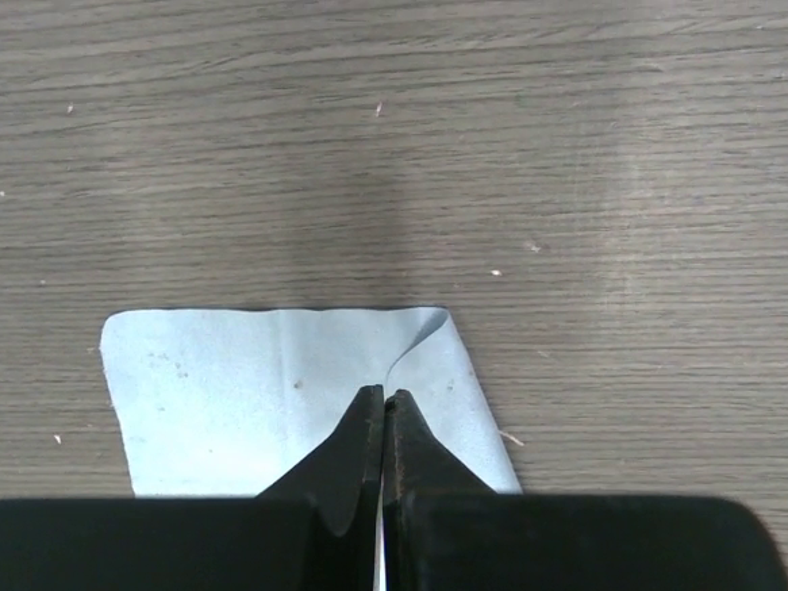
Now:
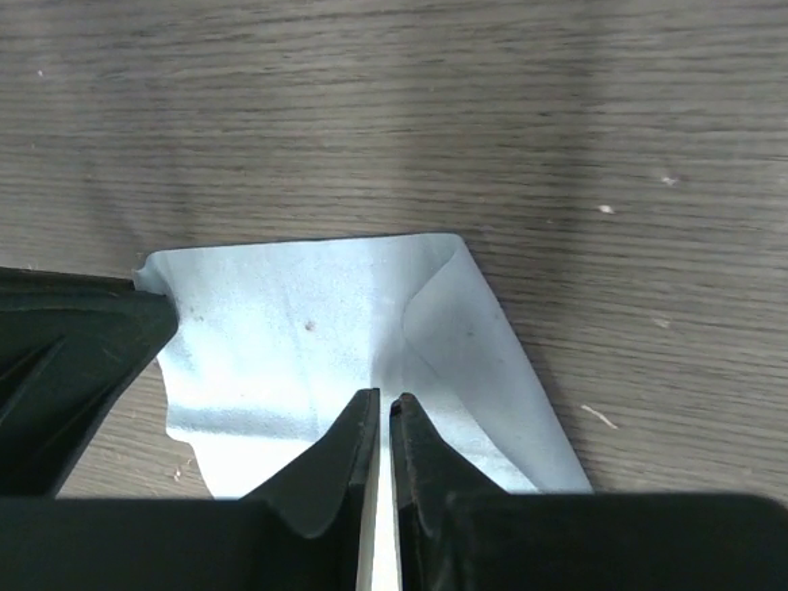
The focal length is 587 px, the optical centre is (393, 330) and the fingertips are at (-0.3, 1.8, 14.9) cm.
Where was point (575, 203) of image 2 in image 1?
[474, 270]
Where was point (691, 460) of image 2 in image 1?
[581, 461]
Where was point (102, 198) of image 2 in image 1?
[54, 300]
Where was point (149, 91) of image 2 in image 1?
[114, 205]
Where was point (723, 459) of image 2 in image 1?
[604, 455]
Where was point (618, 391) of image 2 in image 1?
[520, 413]
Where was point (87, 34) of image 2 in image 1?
[56, 160]
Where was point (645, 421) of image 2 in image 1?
[544, 434]
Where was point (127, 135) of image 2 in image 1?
[88, 243]
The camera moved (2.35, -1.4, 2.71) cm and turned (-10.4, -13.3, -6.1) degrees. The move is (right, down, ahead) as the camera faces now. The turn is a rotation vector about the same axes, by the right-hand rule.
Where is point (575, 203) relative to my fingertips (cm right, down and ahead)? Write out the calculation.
In image 1: (474, 270)
Lens distortion: small
Corrected for the turn = (474, 270) rotated by (10.4, 13.3, 6.1) degrees = (639, 169)
Parallax in x = 639 - 575 = 64 px
Pixels from centre = 639 - 393 = 246 px
Depth = (focal length × move right - pixels from centre × move ahead) / parallax = (587 × 2.35 - 246 × 2.71) / 64 = (1379.45 - 666.66) / 64 = 712.79 / 64 = 11.1 cm
Right of the camera = (x - centre x) × depth / focal length = (575 - 393) × 11.1 / 587 = 3.4 cm
Down from the camera = (y - centre y) × depth / focal length = (203 - 330) × 11.1 / 587 = -2.4 cm
From the fingertips = (right, down, depth) - fingertips = (3.4, -2.4, 11.1) - (-0.3, 1.8, 14.9) = (3.7, -4.2, -3.8) cm
Would the fingertips close on that exact spot? no
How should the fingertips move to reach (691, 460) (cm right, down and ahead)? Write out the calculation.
In image 1: (581, 461)
Lens distortion: small
Corrected for the turn = (581, 461) rotated by (10.4, 13.3, 6.1) degrees = (727, 388)
Parallax in y = 388 - 460 = -72 px
Pixels from centre = 388 - 330 = 58 px
Depth = (focal length × move down - pixels from centre × move ahead) / parallax = (587 × (-1.4) - 58 × 2.71) / (-72) = (-821.8 - 157.18) / (-72) = -978.98 / (-72) = 13.6 cm
Right of the camera = (x - centre x) × depth / focal length = (691 - 393) × 13.6 / 587 = 6.9 cm
Down from the camera = (y - centre y) × depth / focal length = (460 - 330) × 13.6 / 587 = 3.0 cm
From the fingertips = (right, down, depth) - fingertips = (6.9, 3.0, 13.6) - (-0.3, 1.8, 14.9) = (7.2, 1.2, -1.3) cm
Would the fingertips close on that exact spot? no
